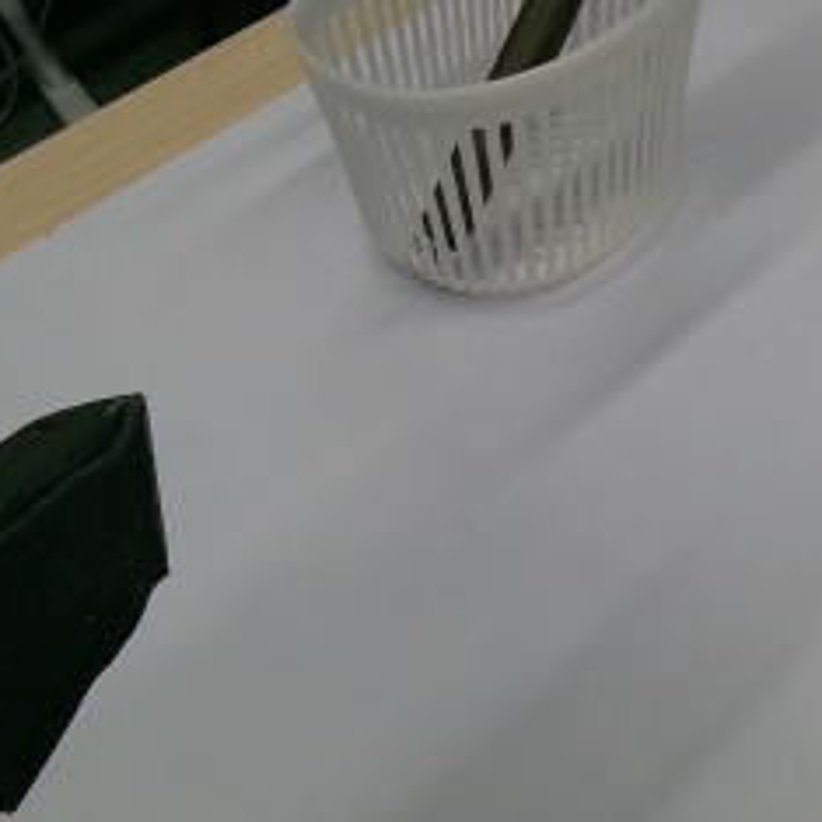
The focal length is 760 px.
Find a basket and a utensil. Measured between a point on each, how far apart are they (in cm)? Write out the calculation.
Basket: pixel (508, 166), depth: about 21.5 cm
Utensil: pixel (533, 33), depth: about 24.6 cm
Offset in the image plane: about 5.5 cm
Depth offset = 24.6 - 21.5 = 3.1 cm
Straight-line distance = sqrt(offset in the image plane^2 + depth offset^2) = sqrt(5.5^2 + 3.1^2) = 6.3 cm
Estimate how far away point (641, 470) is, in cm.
23.1
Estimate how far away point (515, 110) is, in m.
0.197
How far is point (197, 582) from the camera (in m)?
0.226
